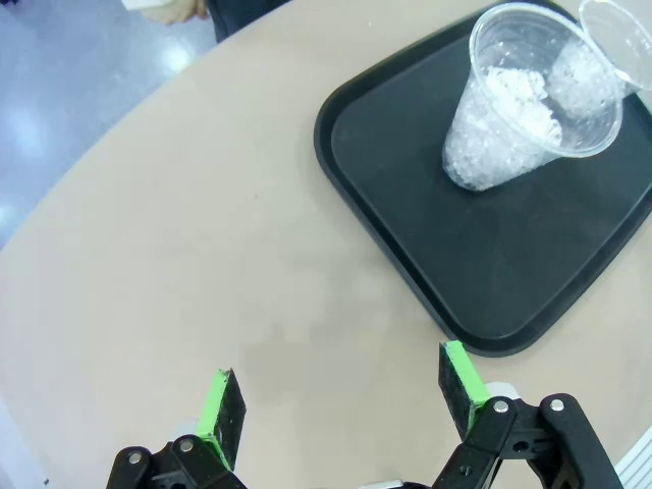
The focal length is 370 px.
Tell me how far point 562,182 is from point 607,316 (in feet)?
0.448

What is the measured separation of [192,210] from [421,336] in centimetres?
22.6

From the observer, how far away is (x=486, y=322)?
290 millimetres

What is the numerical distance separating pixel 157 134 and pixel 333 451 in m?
0.336

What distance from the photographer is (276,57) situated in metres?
0.314

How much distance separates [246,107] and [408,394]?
292 millimetres

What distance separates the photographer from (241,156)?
0.310 m

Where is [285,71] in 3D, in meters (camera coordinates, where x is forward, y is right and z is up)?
(0.313, -0.046, 0.182)

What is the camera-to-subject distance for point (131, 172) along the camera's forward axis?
31.3cm

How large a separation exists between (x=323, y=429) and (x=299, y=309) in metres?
0.106

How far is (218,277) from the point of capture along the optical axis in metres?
0.305

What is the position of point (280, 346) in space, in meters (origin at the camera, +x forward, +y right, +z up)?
(0.298, -0.045, -0.068)

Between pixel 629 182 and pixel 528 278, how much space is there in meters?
0.172

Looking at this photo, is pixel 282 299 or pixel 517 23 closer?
pixel 517 23

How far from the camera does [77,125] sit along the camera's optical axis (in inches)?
50.42

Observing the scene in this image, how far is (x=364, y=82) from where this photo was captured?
0.297 metres

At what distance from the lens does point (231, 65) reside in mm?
315

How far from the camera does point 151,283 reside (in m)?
0.307

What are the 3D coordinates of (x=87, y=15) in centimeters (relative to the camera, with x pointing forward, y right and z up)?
(131.9, -134.0, 134.8)
